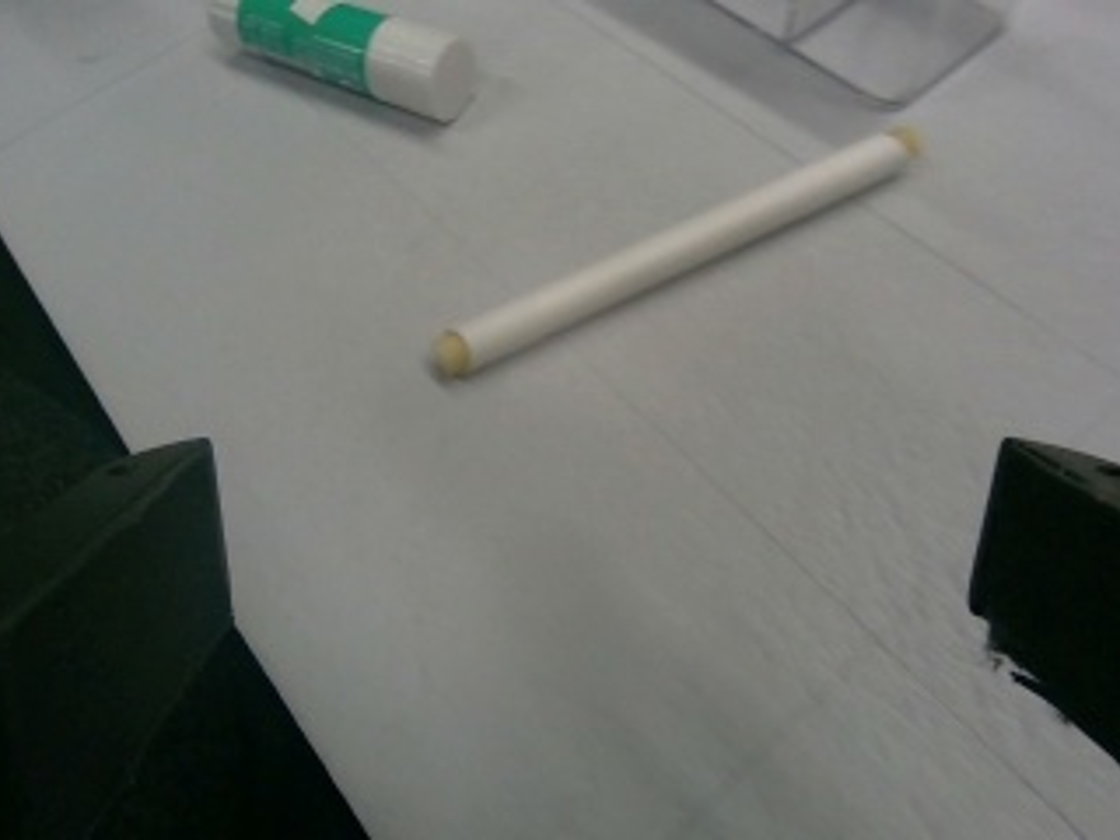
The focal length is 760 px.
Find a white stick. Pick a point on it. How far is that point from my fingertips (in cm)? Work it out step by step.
Where the fingertips would meet: at (587, 463), depth ≈ 11.2 cm
White stick: at (488, 337), depth ≈ 19.8 cm
Forward = object depth − fingertip depth = 19.8 − 11.2 = 8.6 cm
Right of the fingertips ≈ -1.9 cm
Down from the fingertips ≈ -2.8 cm
Distance = √(forward² + right² + down²) = √(8.6² + (-1.9)² + (-2.8)²) = 9.2 cm
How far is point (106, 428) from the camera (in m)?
0.22
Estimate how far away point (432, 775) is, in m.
0.16
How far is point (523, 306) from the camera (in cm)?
20.0
